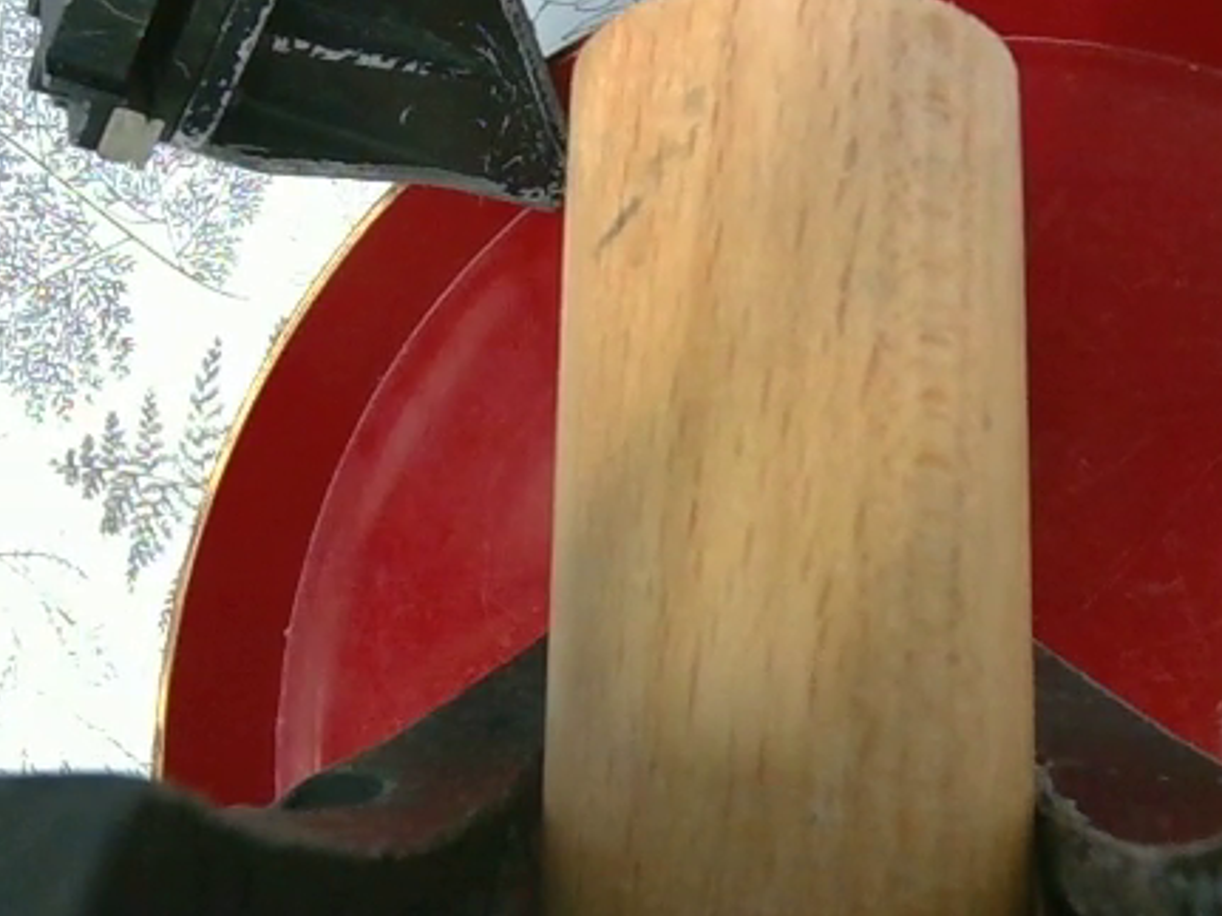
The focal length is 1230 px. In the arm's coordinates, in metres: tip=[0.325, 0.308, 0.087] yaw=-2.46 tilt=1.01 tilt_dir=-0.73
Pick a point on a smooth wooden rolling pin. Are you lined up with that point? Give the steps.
Smooth wooden rolling pin: pixel (786, 803)
Going straight down, the gripper lands at: (911, 561)
Gap right in the image: about 0.019 m (measured parallel to the ground, though from here the point appears left of the landing spot)
Gap up in the image: about -0.014 m
Image right, in the arm's axes = (cos(yaw), sin(yaw)) = (cos(-2.46), sin(-2.46)) = (-0.777, -0.630)
Image up, in the arm's axes = (-sin(yaw), cos(yaw)) = (0.630, -0.777)
Move = gap right * image right + gap up * image up = 0.019 * (-0.777, -0.630) + (-0.014) * (0.630, -0.777) = (-0.024, -0.001) m
New position = tip + move = (0.325, 0.308) + (-0.024, -0.001) = (0.301, 0.307) m
Distance to move = sqrt((-0.024)^2 + (-0.001)^2) = 0.024 m
Lined up (within 0.02 m)? 0.024 >= 0.02, so no
